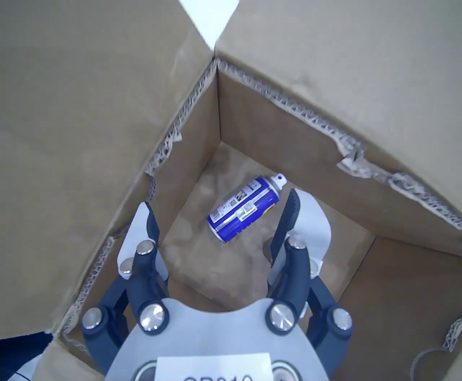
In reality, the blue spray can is 4 centimetres wide.
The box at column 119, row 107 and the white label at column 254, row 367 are 12 centimetres apart.
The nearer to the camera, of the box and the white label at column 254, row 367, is the white label.
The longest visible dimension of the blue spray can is 12 centimetres.
